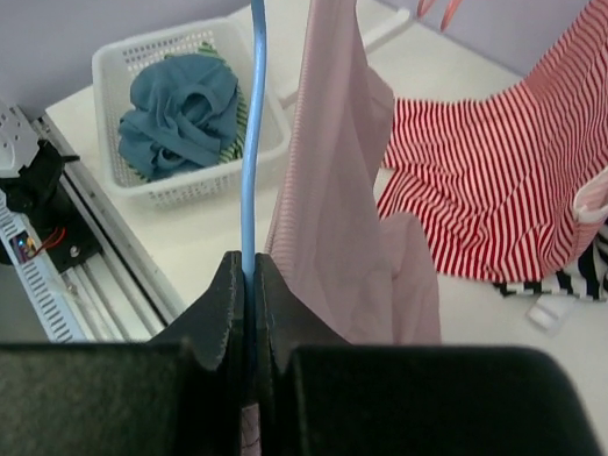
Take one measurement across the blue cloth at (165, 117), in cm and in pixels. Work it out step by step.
Physical span ≈ 17.3 cm
Opposite edges: (122, 117), (236, 117)
Span in the image = 236 - 122 = 114 px
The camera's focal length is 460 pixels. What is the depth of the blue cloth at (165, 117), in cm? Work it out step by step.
Distance from the camera = focal length * physical span / span in the image = 460 * 17.3 / 114 = 69.8 cm
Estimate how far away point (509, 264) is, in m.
0.561
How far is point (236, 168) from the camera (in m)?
0.604
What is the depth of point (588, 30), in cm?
56.2
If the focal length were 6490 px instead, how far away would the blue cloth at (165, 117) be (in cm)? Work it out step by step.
Distance from the camera = focal length * physical span / span in the image = 6490 * 17.3 / 114 = 984.9 cm
